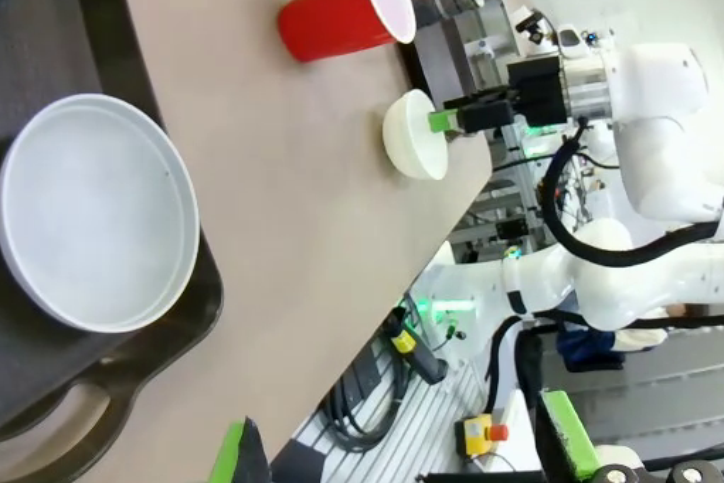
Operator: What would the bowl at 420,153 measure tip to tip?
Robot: 0.106 meters
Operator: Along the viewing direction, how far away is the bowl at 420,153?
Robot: 0.613 meters
